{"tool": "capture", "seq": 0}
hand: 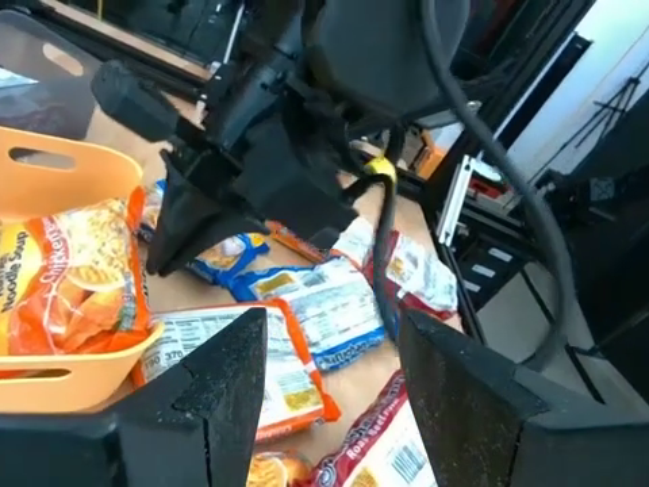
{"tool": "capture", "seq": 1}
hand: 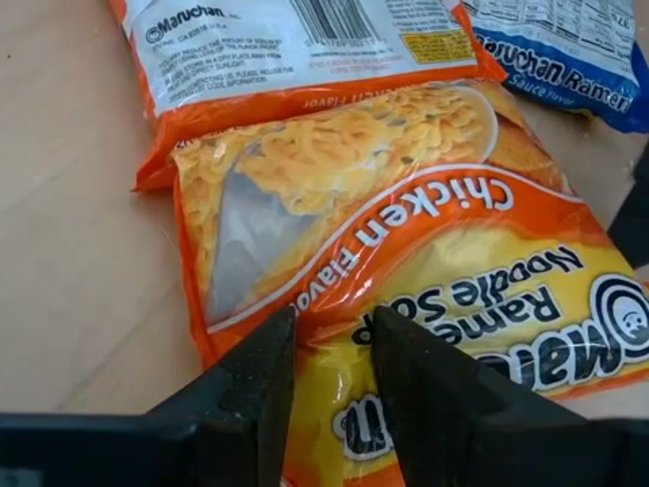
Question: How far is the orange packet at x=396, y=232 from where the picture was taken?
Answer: Approx. 10.8 cm

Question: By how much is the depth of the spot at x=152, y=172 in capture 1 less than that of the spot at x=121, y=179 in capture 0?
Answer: 23.1 cm

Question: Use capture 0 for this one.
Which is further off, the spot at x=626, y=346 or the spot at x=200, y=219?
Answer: The spot at x=626, y=346

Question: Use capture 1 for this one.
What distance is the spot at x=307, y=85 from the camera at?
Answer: Approx. 13.3 cm

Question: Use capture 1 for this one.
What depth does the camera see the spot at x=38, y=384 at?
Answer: Approx. 9.8 cm

